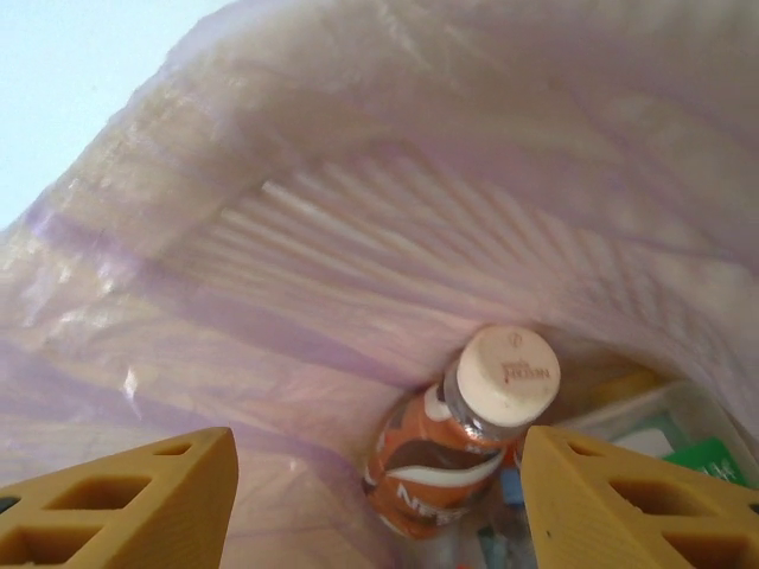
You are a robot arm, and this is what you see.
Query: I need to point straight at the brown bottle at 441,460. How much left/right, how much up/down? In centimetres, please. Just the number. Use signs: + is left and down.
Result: -2.5, 7.7
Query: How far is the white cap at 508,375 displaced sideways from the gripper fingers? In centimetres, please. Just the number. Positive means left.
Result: -4.2
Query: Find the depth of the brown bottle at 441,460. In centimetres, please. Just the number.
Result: 18.8
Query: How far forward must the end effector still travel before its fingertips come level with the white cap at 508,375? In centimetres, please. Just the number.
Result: 5.6
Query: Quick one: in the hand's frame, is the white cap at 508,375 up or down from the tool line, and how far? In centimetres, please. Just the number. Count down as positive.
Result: 2.5
